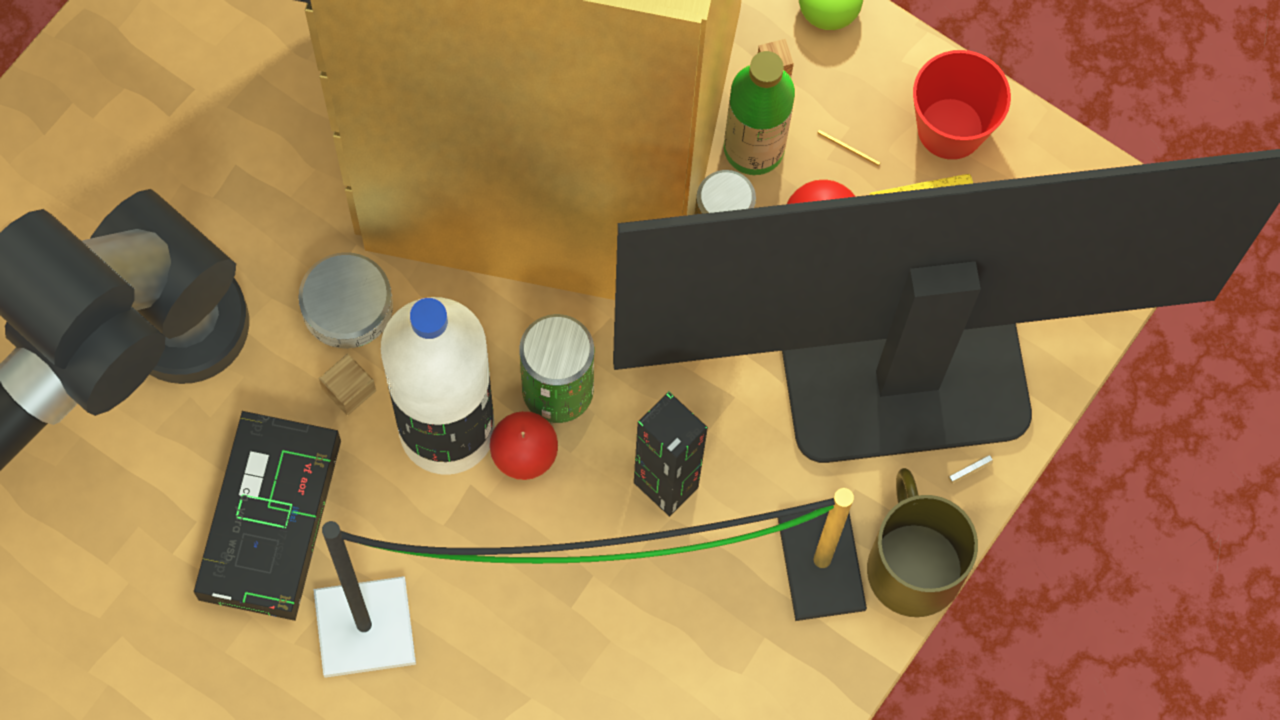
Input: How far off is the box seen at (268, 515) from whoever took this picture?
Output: About 2.36 m from the camera.
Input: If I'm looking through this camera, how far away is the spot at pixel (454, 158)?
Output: Looks like 2.22 m.
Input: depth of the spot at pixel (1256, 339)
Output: Roughly 3.45 m.
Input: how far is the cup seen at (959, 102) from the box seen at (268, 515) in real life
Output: 0.77 m or so.
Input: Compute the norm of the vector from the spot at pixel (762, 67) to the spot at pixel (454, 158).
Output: Around 0.31 m, point to point.
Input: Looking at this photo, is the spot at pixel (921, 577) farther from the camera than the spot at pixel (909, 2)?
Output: no
